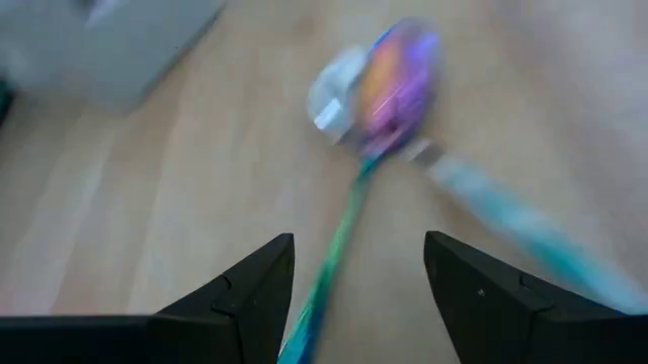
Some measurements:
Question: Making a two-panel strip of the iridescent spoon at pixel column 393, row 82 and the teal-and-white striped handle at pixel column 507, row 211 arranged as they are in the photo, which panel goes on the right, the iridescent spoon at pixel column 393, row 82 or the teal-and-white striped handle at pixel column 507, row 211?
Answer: the teal-and-white striped handle

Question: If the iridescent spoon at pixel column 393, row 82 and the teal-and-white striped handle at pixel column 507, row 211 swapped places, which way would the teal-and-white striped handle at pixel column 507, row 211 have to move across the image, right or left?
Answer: left

